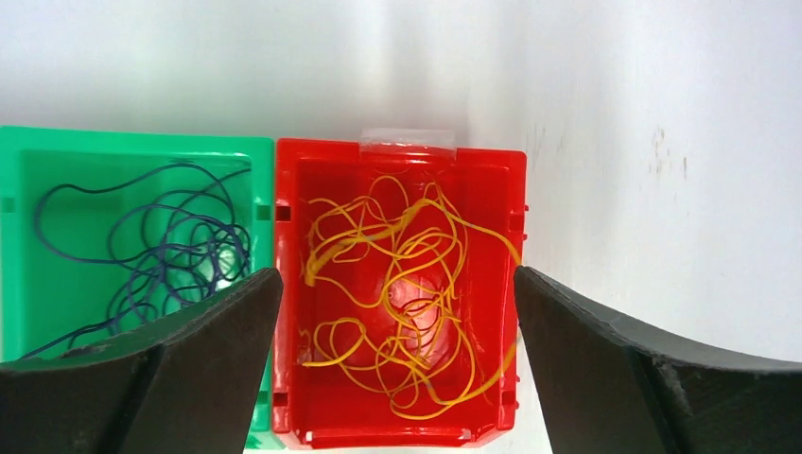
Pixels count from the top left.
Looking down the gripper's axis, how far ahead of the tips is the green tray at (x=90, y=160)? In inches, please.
2.7 inches.
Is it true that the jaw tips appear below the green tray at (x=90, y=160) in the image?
Yes.
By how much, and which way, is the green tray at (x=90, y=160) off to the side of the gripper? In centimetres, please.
Left 14.8 centimetres.
